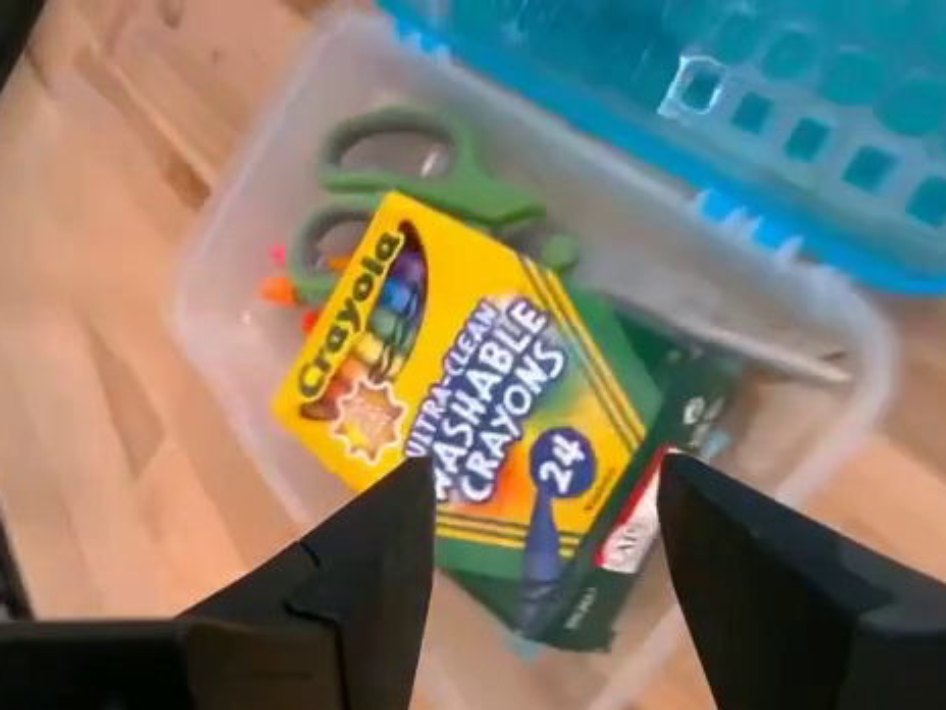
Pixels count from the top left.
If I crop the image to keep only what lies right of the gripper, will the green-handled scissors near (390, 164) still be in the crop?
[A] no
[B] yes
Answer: A
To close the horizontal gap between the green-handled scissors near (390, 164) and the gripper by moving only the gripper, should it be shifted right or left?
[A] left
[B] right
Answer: A
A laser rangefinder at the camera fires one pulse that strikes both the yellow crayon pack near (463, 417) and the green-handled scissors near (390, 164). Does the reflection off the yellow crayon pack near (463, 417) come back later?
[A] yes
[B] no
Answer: B
